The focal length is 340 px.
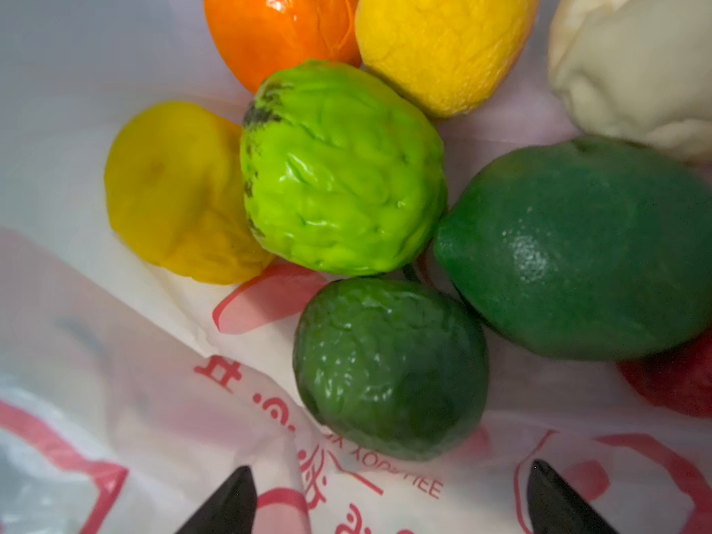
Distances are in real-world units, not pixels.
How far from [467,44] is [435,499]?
0.525ft

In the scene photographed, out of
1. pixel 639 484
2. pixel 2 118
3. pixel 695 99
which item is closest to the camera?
pixel 695 99

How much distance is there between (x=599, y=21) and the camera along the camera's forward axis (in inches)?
3.72

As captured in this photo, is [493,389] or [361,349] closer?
[361,349]

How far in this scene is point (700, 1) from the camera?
73 mm

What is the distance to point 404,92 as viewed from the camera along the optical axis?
0.422ft

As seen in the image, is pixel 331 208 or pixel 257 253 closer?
pixel 331 208

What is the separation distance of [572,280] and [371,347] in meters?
0.062

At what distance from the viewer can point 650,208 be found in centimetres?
8.4

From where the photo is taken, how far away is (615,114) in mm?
101

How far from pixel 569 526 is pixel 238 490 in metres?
0.075

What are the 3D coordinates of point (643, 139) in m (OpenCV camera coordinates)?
(0.087, -0.036, 0.098)

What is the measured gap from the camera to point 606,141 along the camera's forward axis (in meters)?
0.097

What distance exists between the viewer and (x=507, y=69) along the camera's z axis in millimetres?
117

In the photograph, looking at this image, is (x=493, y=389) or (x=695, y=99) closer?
(x=695, y=99)

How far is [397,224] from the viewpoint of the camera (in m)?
0.108

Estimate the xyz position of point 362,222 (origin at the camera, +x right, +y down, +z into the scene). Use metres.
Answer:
(0.003, -0.013, 0.107)

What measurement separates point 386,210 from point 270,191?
36 millimetres

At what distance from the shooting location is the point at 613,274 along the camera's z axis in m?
0.086

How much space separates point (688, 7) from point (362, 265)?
0.102 m

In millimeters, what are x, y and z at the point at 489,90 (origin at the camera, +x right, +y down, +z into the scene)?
(48, -59, 122)

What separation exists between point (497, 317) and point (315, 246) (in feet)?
0.207

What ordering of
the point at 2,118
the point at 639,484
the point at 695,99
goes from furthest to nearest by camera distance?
the point at 2,118
the point at 639,484
the point at 695,99
